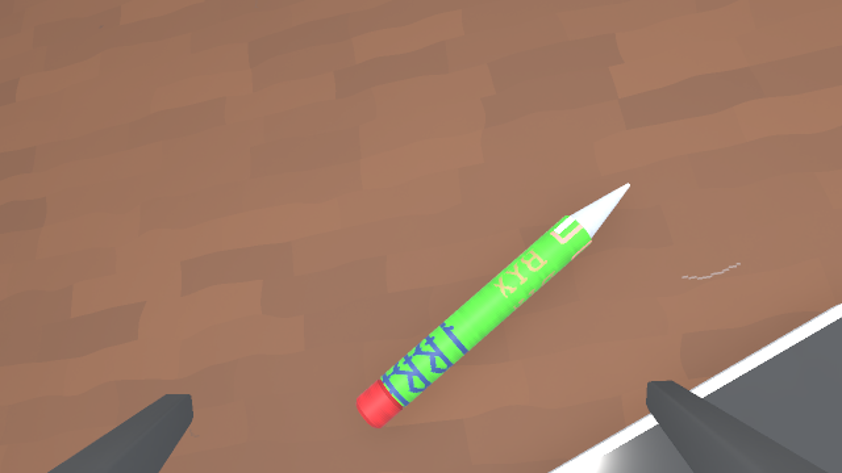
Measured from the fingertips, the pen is 2.7 cm away.
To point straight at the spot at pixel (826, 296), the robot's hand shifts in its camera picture up.
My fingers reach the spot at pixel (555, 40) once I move 4.1 cm to the right, 8.3 cm up and 6.3 cm forward.
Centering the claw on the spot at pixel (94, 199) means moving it 10.7 cm to the left and 3.4 cm up.
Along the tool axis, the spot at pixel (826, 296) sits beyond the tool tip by 1.2 cm.
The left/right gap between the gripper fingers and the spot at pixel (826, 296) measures 9.3 cm to the right.
